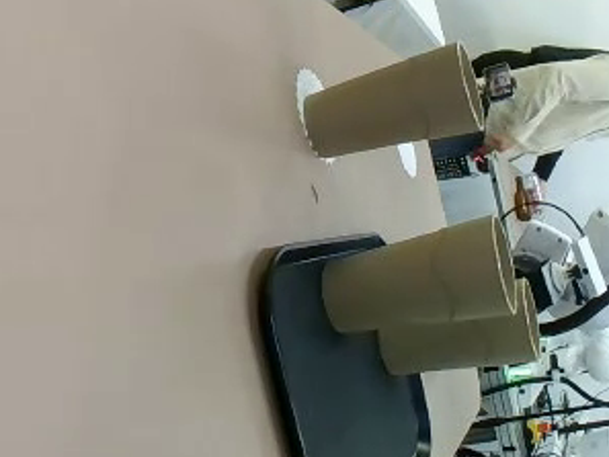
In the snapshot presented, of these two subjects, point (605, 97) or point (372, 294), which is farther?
point (605, 97)

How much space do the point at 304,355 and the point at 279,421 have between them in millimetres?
68

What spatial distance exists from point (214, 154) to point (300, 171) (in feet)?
0.562

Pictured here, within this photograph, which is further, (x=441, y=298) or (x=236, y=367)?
(x=441, y=298)

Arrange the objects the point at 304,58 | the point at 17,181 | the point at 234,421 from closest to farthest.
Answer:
the point at 17,181 → the point at 234,421 → the point at 304,58

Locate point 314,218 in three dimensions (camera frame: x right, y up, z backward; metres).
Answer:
(0.009, 0.010, -0.697)

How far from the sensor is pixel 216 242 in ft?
1.651

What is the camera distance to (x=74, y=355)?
0.338 meters

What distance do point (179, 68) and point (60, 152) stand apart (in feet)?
0.534

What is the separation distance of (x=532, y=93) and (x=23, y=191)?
2.396 metres

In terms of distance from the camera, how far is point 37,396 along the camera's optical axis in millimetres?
308

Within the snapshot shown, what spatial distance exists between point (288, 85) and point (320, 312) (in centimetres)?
22.7

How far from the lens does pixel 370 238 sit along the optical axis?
0.797 metres

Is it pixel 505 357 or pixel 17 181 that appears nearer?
pixel 17 181

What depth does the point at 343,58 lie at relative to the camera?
930 mm

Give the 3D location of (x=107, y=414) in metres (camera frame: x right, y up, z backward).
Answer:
(-0.098, -0.089, -0.348)

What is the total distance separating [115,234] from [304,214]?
0.292 meters

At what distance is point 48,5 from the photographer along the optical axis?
1.252 ft

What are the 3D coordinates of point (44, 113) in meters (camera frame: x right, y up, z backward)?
(-0.132, 0.061, -0.362)

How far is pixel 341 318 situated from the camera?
63.7 centimetres

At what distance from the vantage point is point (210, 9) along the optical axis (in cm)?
58.1

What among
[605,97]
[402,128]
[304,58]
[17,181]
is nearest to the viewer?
[17,181]

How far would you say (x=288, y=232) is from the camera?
24.62 inches
